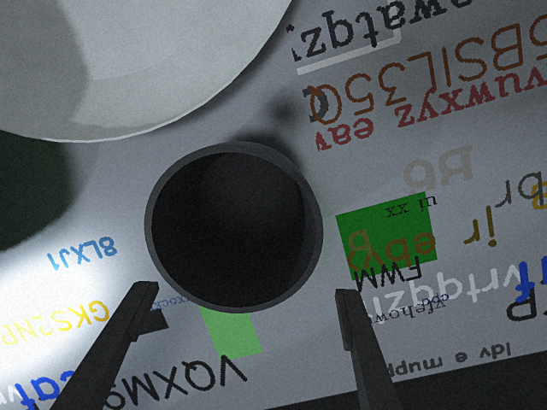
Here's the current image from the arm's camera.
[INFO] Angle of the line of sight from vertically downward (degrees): 16
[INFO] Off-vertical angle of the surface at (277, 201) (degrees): 90
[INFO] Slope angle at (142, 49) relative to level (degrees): 0
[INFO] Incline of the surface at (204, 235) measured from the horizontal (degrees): 81
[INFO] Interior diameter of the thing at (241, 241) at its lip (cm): 7.1
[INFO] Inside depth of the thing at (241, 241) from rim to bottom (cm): 5.9
